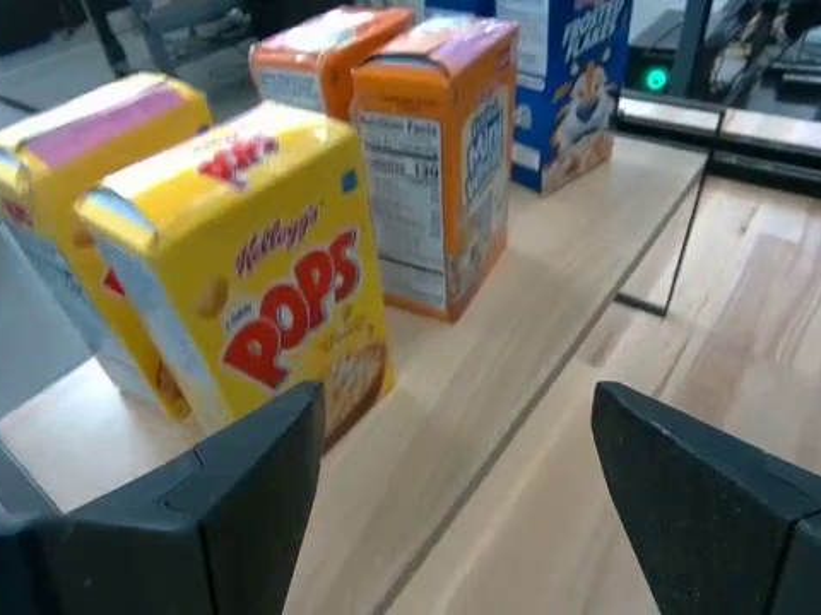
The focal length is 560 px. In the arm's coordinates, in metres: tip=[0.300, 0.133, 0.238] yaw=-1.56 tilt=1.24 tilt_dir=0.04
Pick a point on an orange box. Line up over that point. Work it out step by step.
Orange box: pixel (303, 60)
Spot straight below the gripper: below the image
Offset right in the image ≈ -0.052 m
Offset up in the image ≈ 0.164 m
Image right, in the arm's axes = (cos(yaw), sin(yaw)) = (cos(-1.56), sin(-1.56)) = (0.011, -1.000)
Image up, in the arm's axes = (-sin(yaw), cos(yaw)) = (1.000, 0.011)
Move = offset right * image right + offset up * image up = -0.052 * (0.011, -1.000) + 0.164 * (1.000, 0.011) = (0.163, 0.054) m
Goal = tip + move = (0.300, 0.133) + (0.163, 0.054) = (0.463, 0.187) m
Distance to move = sqrt(0.163^2 + 0.054^2) = 0.172 m
Lined up to begin with (within 0.02 m)? 0.172 >= 0.02, so no
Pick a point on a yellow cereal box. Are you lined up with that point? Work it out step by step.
Yellow cereal box: pixel (228, 222)
Spot straight below the gripper: below the image
Offset right in the image ≈ -0.057 m
Offset up in the image ≈ 0.053 m
Image right, in the arm's axes = (cos(yaw), sin(yaw)) = (cos(-1.56), sin(-1.56)) = (0.011, -1.000)
Image up, in the arm's axes = (-sin(yaw), cos(yaw)) = (1.000, 0.011)
Move = offset right * image right + offset up * image up = -0.057 * (0.011, -1.000) + 0.053 * (1.000, 0.011) = (0.052, 0.058) m
Goal = tip + move = (0.300, 0.133) + (0.052, 0.058) = (0.352, 0.191) m
Distance to move = sqrt(0.052^2 + 0.058^2) = 0.078 m
Lined up (within 0.02 m)? 0.078 >= 0.02, so no
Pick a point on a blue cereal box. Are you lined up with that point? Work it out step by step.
Blue cereal box: pixel (573, 31)
Spot straight below the gripper: below the image
Offset right in the image ≈ 0.077 m
Offset up in the image ≈ 0.251 m
Image right, in the arm's axes = (cos(yaw), sin(yaw)) = (cos(-1.56), sin(-1.56)) = (0.011, -1.000)
Image up, in the arm's axes = (-sin(yaw), cos(yaw)) = (1.000, 0.011)
Move = offset right * image right + offset up * image up = 0.077 * (0.011, -1.000) + 0.251 * (1.000, 0.011) = (0.252, -0.074) m
Goal = tip + move = (0.300, 0.133) + (0.252, -0.074) = (0.552, 0.059) m
Distance to move = sqrt(0.252^2 + (-0.074)^2) = 0.263 m
Lined up (within 0.02 m)? 0.263 >= 0.02, so no
